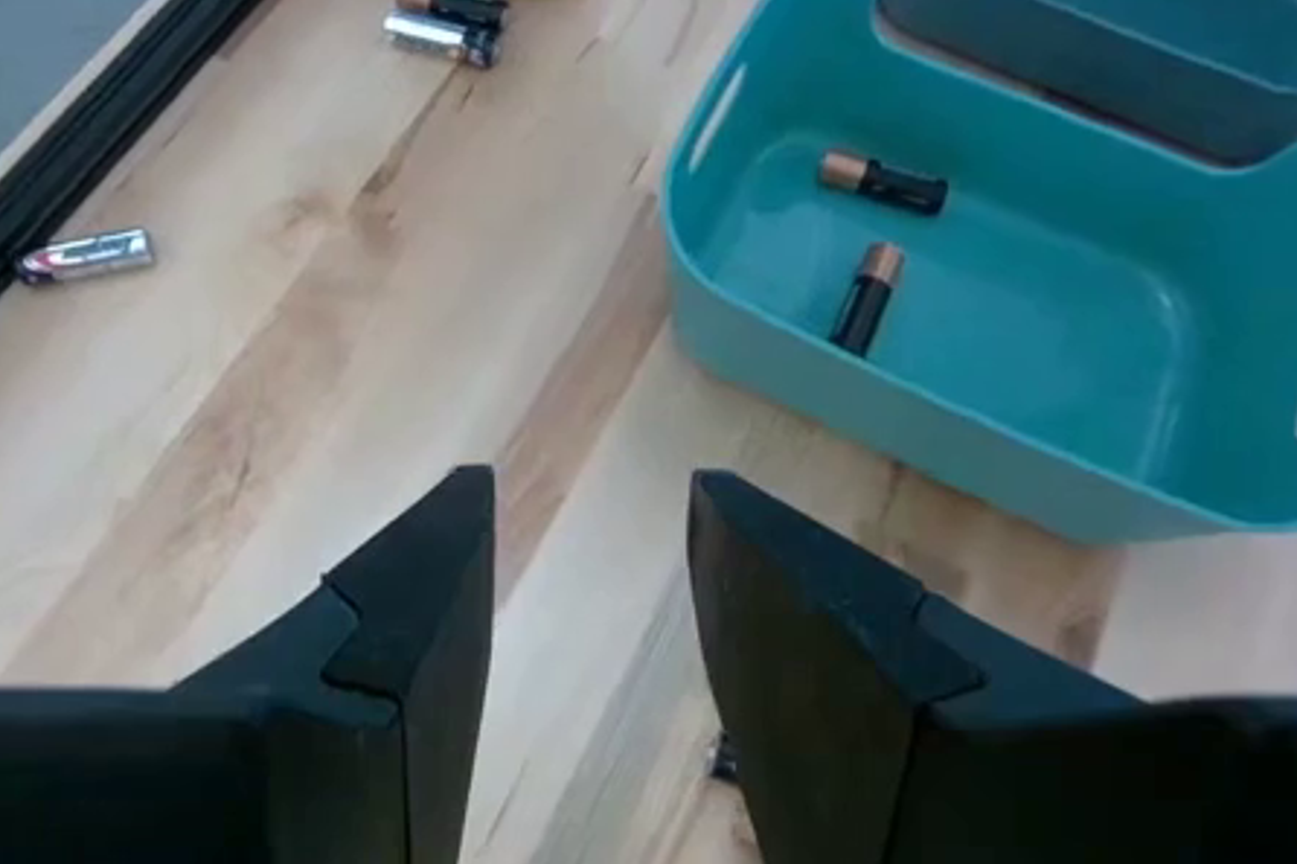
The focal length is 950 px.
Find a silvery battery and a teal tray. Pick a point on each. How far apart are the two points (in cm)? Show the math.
Silvery battery: pixel (106, 254), depth ≈ 35.4 cm
Teal tray: pixel (1126, 286), depth ≈ 35.0 cm
Difference across the image ≈ 38.4 cm
Depth difference = 35.4 - 35.0 = 0.4 cm
Distance = √(difference across the image² + depth difference²) = √(38.4² + 0.4²) = 38.4 cm
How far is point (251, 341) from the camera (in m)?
0.35
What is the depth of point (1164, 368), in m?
0.34
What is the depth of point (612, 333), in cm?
35.0
